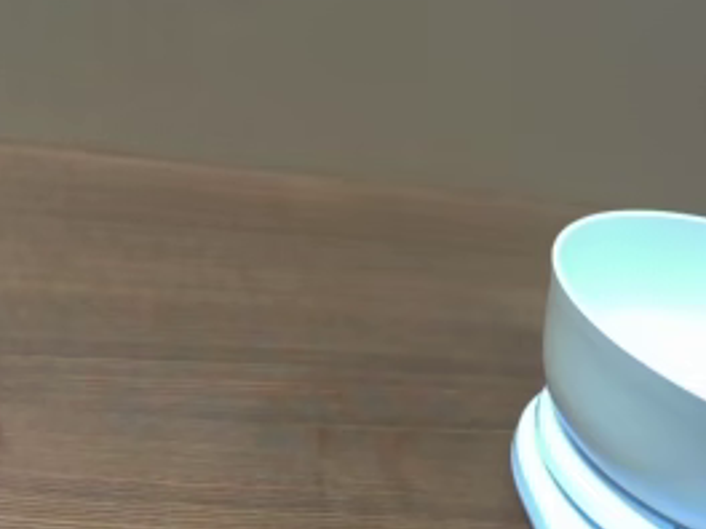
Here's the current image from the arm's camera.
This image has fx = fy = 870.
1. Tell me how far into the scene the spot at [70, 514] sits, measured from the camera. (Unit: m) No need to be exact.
0.31m
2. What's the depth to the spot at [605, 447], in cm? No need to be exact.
32cm
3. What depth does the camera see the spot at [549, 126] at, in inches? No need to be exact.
25in
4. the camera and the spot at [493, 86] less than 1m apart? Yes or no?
yes
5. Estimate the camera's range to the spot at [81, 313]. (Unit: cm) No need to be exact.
43cm
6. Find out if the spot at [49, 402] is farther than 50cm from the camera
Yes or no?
no
